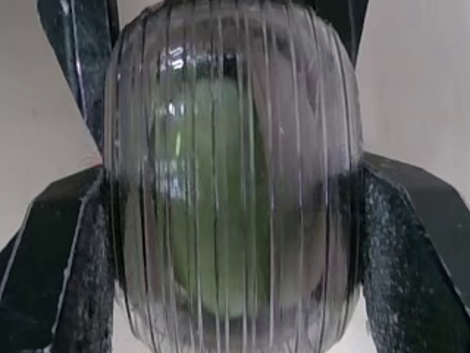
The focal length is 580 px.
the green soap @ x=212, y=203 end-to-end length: 4 cm
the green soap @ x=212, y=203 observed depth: 8 cm
